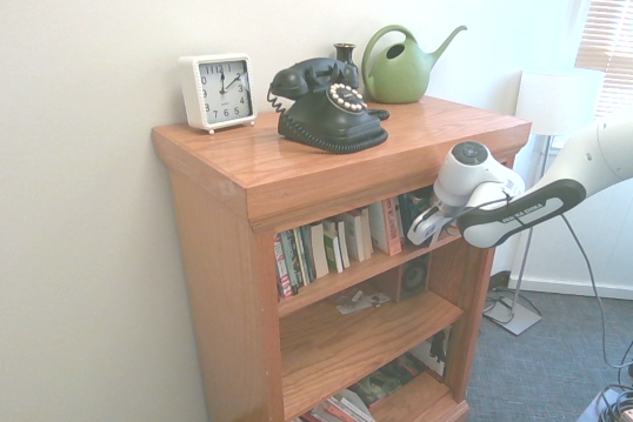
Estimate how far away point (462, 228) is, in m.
0.918
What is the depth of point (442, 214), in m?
1.045
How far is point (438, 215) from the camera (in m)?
1.051
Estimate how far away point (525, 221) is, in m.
0.843
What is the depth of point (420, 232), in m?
1.048
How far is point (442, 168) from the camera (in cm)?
96.3
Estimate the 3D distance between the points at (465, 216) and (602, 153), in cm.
26.4
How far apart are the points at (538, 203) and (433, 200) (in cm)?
27.4
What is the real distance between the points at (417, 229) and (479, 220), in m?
0.188
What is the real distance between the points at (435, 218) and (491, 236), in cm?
17.8
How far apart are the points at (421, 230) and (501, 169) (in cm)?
21.7
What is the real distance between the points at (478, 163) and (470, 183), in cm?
5.1
